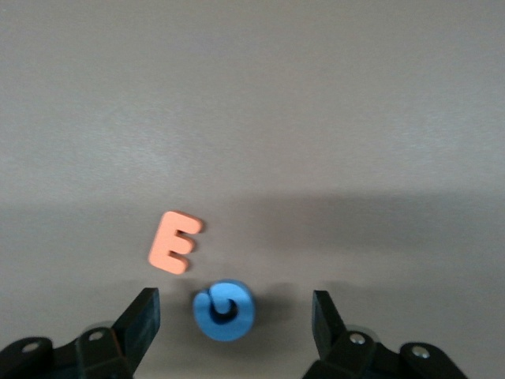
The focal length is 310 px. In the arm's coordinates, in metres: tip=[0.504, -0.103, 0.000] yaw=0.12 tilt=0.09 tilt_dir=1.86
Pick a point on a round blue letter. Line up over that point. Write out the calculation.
Round blue letter: pixel (225, 311)
Where the gripper would land: (235, 308)
Error right in the image: about -0.005 m
Error up in the image: about -0.001 m
Image right, in the arm's axes = (cos(yaw), sin(yaw)) = (cos(0.12), sin(0.12)) = (0.993, 0.120)
Image up, in the arm's axes = (-sin(yaw), cos(yaw)) = (-0.120, 0.993)
Move = error right * image right + error up * image up = -0.005 * (0.993, 0.120) + (-0.001) * (-0.120, 0.993) = (-0.005, -0.002) m
Target = tip + move = (0.504, -0.103) + (-0.005, -0.002) = (0.499, -0.105) m
Length of the move = sqrt((-0.005)^2 + (-0.002)^2) = 0.005 m
Lined up to begin with (within 0.02 m)? 0.005 < 0.02, so yes
